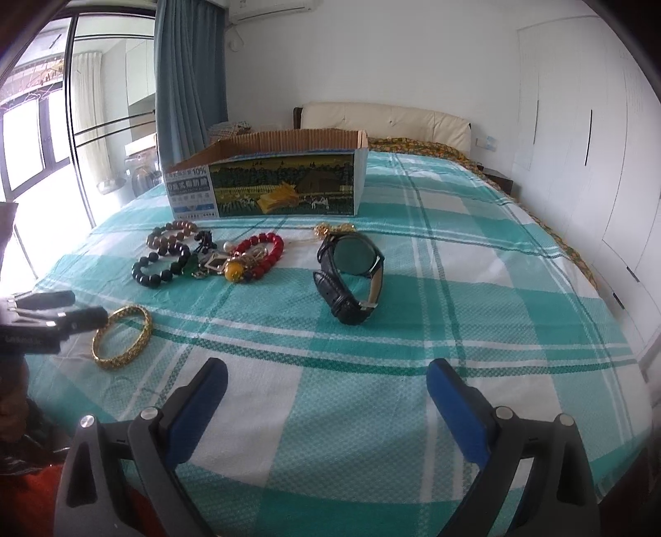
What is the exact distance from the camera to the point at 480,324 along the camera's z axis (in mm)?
162

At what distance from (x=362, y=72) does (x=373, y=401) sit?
266.3 cm

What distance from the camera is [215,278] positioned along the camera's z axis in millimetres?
214

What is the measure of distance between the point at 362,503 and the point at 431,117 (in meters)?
2.600

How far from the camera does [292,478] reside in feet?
0.300

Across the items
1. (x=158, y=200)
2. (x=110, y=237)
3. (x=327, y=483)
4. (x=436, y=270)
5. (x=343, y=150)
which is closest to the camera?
(x=327, y=483)

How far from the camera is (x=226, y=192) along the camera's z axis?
0.297 metres

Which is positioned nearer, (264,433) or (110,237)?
(264,433)

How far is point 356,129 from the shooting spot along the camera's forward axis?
6.551ft

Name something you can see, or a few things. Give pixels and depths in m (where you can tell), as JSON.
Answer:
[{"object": "open cardboard box", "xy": [269, 186], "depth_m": 0.288}, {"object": "brown wooden bead bracelet", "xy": [172, 234]}, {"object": "black bead bracelet", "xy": [159, 269]}, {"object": "headboard", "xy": [384, 120], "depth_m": 1.913}, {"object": "black watch", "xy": [351, 277], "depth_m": 0.211}, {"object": "gold bangle", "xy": [122, 337]}]

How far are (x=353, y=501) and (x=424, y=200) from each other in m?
0.387

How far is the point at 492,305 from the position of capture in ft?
0.577

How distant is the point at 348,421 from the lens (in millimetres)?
116

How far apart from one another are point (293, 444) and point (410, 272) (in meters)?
0.166

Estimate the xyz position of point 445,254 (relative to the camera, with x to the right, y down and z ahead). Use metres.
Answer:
(0.122, -0.032, 0.237)

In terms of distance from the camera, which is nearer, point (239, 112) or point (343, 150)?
point (343, 150)

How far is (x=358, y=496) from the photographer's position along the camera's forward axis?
0.084 meters

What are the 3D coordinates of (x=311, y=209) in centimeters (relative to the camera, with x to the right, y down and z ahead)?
(-1.8, -9.5, 30.4)
